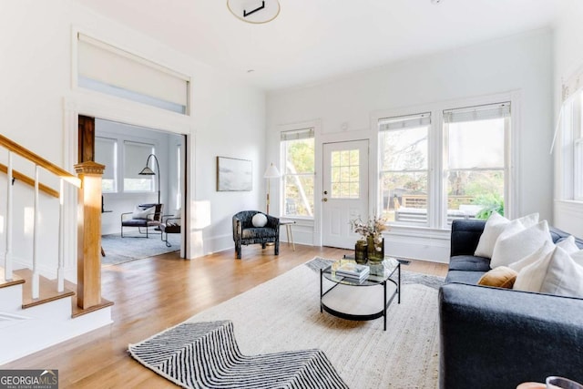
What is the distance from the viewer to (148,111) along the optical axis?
154 inches

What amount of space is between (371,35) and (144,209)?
238 inches

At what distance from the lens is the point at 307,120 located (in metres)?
5.61

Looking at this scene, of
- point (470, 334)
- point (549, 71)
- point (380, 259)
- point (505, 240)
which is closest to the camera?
point (470, 334)

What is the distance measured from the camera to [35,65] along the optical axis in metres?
2.86

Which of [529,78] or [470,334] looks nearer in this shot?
[470,334]

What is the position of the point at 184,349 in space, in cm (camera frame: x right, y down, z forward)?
(-74, 107, 194)

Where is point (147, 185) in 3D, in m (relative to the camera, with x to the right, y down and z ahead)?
(-3.94, -0.25, 7.67)

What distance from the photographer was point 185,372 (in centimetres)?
172

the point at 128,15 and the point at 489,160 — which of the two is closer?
the point at 128,15

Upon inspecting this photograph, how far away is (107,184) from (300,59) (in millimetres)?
5549

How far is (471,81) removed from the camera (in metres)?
4.16

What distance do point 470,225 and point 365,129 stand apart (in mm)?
2539

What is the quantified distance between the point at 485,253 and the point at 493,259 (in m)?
0.36

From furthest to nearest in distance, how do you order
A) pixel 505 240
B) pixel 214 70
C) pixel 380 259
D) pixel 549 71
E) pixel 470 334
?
pixel 214 70
pixel 549 71
pixel 380 259
pixel 505 240
pixel 470 334

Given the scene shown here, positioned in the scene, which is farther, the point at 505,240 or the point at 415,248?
the point at 415,248

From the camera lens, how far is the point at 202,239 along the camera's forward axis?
475 cm

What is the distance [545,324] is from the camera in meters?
0.93

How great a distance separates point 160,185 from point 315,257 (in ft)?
17.8

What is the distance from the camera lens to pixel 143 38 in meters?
3.80

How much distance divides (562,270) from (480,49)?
4.05 m

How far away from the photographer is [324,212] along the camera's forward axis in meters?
5.50

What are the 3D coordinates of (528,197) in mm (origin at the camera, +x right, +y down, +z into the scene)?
(3234, 37, 3834)
